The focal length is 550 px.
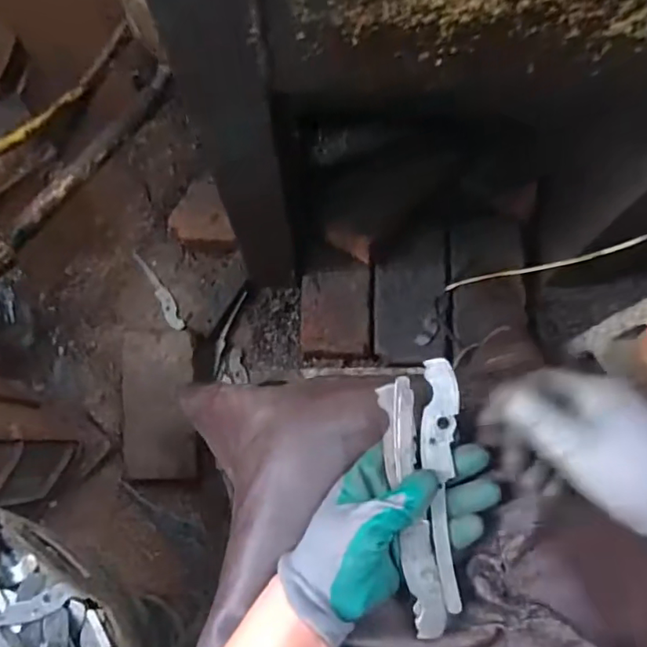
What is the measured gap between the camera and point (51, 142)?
1.098m

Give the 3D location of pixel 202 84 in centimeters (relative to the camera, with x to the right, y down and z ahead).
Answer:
(-10.9, -20.5, 52.4)

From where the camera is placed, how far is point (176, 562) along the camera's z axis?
809 mm

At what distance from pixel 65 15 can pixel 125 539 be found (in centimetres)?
191.6

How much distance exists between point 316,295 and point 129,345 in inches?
12.25

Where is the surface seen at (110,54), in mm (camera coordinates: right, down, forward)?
(-427, -518, 1176)

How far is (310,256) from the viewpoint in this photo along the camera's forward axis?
3.009 feet

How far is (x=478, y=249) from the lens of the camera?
93.6cm

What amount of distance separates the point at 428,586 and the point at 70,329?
0.820m

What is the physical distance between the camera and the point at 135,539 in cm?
83.3

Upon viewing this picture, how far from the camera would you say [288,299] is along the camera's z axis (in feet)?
3.113

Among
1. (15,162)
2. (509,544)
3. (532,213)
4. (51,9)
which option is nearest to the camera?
(509,544)

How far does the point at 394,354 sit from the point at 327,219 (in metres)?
0.252

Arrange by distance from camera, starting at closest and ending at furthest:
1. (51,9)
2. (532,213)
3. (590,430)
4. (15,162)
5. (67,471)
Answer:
(590,430)
(67,471)
(532,213)
(15,162)
(51,9)

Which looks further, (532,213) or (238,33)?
(532,213)

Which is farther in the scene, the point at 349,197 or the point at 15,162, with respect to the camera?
the point at 15,162

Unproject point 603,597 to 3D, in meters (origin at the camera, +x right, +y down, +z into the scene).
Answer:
(0.193, 0.191, 0.360)

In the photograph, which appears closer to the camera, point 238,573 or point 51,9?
point 238,573

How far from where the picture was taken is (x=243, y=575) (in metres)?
0.386

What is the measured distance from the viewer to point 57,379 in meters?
0.915

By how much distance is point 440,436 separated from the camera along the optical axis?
37.6cm

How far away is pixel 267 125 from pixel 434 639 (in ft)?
1.555

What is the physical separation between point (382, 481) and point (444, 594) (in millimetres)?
87
